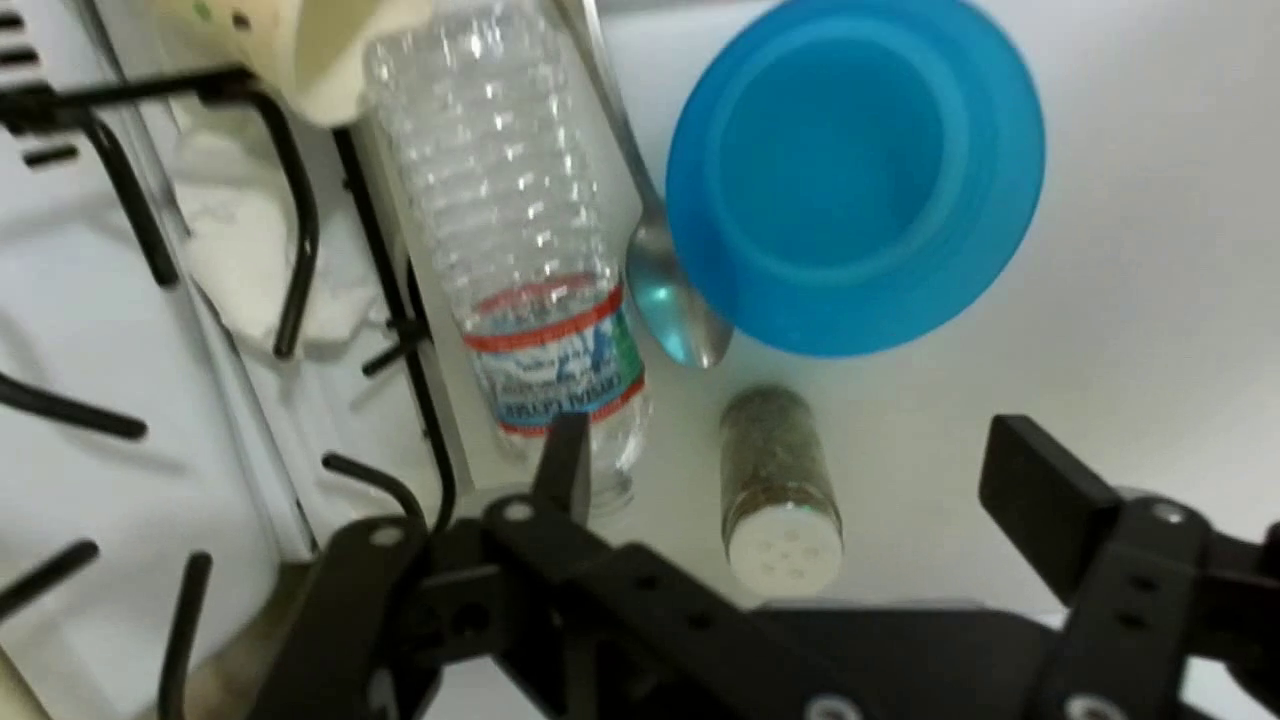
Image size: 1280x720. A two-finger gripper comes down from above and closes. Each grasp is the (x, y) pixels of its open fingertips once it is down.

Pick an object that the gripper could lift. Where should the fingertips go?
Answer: [[692, 492], [857, 503]]

